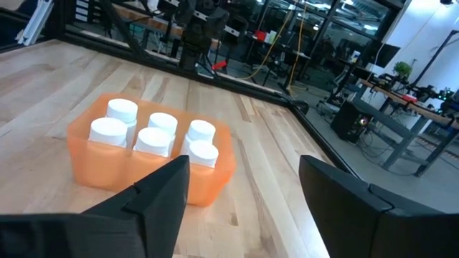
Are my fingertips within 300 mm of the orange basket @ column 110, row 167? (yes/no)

Yes.

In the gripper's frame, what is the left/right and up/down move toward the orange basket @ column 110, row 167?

Left 132 mm, down 68 mm.

